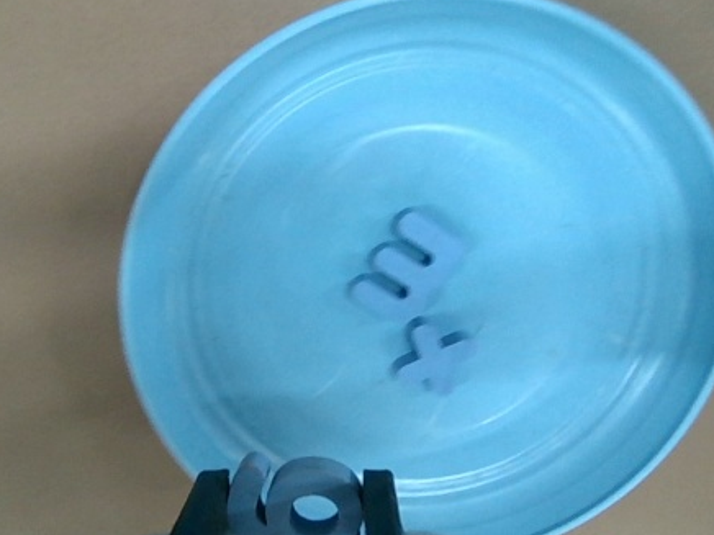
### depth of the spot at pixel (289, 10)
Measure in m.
0.195 m

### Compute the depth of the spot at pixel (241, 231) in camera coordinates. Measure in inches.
8.3 in

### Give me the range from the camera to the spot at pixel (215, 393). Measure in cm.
22.1 cm

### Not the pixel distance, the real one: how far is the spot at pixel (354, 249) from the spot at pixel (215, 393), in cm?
7.0 cm

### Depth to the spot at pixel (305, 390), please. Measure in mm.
229 mm

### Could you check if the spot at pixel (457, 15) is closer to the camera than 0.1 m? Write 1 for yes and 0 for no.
0

